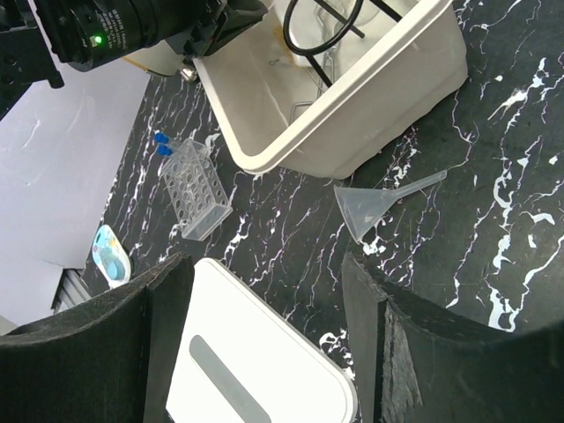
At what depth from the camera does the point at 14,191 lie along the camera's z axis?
706 millimetres

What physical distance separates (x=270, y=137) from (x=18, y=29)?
8.50 inches

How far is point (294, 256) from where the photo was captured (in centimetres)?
45.2

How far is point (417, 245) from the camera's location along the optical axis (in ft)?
1.190

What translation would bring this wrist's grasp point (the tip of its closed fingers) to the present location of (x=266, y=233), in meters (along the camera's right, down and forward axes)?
(-0.013, 0.009, 0.336)

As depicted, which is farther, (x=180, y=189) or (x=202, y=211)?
(x=180, y=189)

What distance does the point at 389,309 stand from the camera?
86 millimetres

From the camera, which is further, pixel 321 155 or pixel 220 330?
pixel 220 330

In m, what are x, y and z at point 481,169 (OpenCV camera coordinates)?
(0.178, -0.037, 0.338)

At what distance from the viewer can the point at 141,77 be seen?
78.1 centimetres

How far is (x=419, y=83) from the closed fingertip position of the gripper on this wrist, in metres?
0.237

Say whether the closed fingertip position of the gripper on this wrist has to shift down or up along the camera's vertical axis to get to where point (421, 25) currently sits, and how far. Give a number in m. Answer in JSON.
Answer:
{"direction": "up", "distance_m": 0.139}

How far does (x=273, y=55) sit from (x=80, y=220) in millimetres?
555

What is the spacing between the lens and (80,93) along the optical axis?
2.377ft

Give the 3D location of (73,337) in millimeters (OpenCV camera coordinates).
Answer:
(-37, 22, 68)

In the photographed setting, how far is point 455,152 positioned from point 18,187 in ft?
2.426

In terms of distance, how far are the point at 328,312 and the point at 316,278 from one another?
0.040 m

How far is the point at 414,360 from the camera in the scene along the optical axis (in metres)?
0.068

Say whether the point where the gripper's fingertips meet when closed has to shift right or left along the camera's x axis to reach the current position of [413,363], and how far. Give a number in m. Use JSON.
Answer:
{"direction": "right", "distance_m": 0.030}

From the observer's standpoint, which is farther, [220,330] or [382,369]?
[220,330]

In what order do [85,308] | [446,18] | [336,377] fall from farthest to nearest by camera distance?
1. [336,377]
2. [446,18]
3. [85,308]

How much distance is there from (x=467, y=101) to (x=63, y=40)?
343mm

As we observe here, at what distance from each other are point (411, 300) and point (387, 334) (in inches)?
0.52

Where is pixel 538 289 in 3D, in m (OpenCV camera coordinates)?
(0.202, 0.061, 0.295)

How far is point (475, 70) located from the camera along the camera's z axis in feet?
1.174

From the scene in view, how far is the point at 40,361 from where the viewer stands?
5.6 cm

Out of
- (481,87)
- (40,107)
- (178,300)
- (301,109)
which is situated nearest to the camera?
(178,300)
